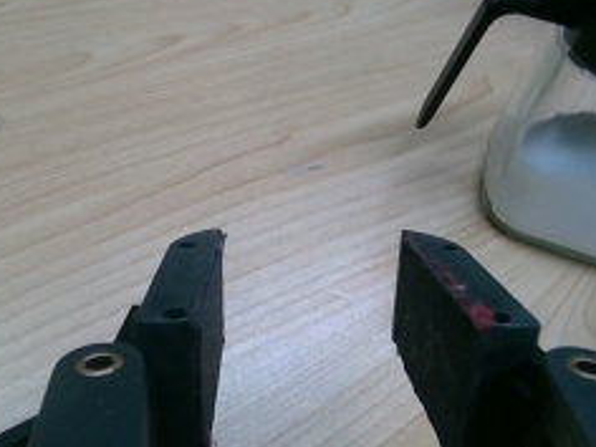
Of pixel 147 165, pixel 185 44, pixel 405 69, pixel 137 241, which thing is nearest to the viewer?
pixel 137 241

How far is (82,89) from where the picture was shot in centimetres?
23.1

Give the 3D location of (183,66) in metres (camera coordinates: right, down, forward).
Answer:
(-0.055, -0.074, 0.259)

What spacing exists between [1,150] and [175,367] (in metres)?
0.16

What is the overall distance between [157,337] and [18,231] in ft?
0.40

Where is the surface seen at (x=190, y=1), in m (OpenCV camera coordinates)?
(-0.061, -0.125, 0.310)

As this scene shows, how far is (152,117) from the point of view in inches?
8.88

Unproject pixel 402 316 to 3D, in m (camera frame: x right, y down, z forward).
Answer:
(0.019, 0.017, 0.101)

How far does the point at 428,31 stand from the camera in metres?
0.34

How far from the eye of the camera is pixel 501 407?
0.245 feet

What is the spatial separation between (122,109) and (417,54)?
0.17 m

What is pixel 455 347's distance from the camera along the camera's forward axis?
7.9 centimetres

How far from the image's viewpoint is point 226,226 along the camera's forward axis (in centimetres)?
18.9

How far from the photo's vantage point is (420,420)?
0.15 m

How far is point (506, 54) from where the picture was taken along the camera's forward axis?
33.3cm

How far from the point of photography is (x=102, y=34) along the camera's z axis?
267 mm

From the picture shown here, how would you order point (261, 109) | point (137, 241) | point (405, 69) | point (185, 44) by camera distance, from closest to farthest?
point (137, 241) < point (261, 109) < point (185, 44) < point (405, 69)

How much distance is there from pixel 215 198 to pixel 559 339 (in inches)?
4.87

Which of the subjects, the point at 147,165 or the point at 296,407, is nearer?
the point at 296,407

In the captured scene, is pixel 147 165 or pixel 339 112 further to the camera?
pixel 339 112

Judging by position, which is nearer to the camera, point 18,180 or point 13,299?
point 13,299

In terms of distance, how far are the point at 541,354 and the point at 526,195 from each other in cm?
13.8

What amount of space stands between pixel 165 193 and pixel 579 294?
0.492 ft
